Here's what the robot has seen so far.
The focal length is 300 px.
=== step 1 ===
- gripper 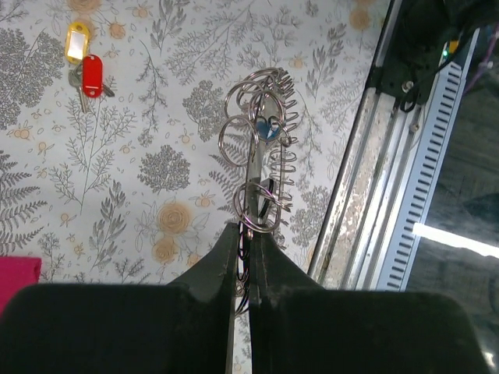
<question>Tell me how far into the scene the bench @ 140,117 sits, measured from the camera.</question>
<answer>36.7 cm.</answer>
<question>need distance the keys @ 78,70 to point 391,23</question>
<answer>40.4 cm.</answer>
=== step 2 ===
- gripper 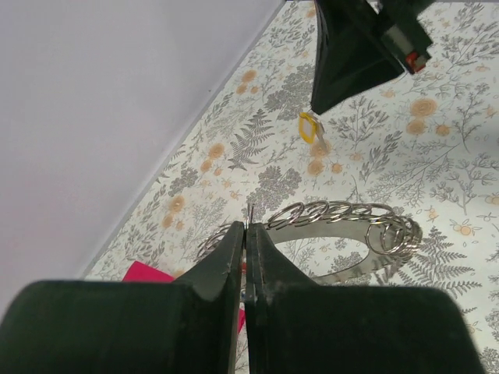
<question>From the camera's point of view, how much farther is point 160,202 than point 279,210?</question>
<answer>14.4 cm.</answer>
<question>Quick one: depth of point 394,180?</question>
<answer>47.6 cm.</answer>
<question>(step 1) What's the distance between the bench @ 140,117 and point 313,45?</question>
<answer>23.8 cm.</answer>
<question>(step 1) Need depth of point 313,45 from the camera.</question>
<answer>39.1 cm.</answer>
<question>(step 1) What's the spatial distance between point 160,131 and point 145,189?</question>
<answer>7.2 cm.</answer>
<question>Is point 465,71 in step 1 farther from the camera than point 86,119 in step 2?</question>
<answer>Nope.</answer>
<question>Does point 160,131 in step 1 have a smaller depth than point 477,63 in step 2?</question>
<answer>Yep.</answer>
